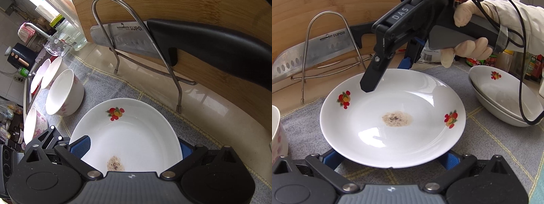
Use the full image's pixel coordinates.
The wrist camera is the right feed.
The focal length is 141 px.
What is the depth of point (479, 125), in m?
0.177
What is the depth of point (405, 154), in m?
0.137
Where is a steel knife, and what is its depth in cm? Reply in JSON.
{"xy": [317, 49], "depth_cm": 20.0}
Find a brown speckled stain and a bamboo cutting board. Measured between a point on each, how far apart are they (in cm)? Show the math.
Brown speckled stain: at (397, 119), depth: about 18.0 cm
Bamboo cutting board: at (298, 14), depth: about 16.7 cm
Difference in the image plane: about 25.9 cm
Depth difference = 18.0 - 16.7 = 1.3 cm
Distance = sqrt(difference in the image plane^2 + depth difference^2) = sqrt(25.9^2 + 1.3^2) = 25.9 cm
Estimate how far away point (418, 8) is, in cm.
9.8
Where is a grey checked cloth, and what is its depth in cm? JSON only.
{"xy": [487, 146], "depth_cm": 14.8}
